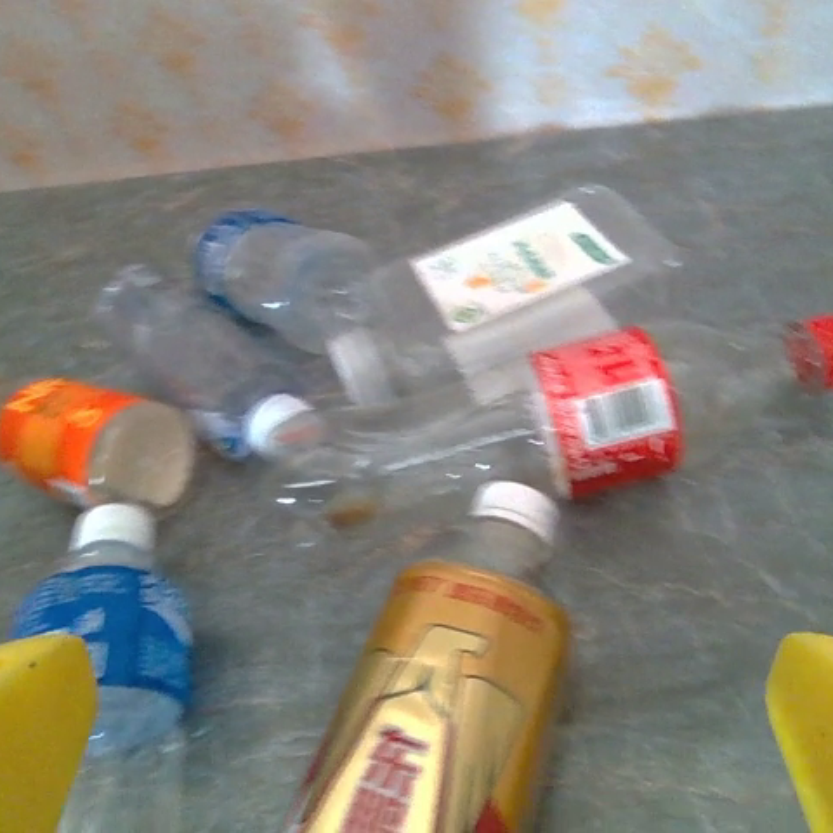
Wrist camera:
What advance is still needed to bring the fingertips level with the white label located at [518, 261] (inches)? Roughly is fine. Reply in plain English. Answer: Measured along the approach axis, the fingertips are short of the white label located at [518, 261] by 10 in.
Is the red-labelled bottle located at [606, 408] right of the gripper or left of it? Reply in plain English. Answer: Relative to my fingers, the red-labelled bottle located at [606, 408] is on my right.
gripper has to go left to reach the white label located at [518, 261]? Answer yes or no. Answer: No
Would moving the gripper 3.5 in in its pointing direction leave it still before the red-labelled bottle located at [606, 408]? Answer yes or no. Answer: Yes
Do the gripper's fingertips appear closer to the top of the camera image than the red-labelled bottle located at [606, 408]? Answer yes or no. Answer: No.
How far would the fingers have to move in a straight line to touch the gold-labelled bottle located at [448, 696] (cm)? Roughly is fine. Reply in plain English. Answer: Straight-line range from the fingertips to the gold-labelled bottle located at [448, 696]: 10 cm.
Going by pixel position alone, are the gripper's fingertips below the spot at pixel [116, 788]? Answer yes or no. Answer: No.
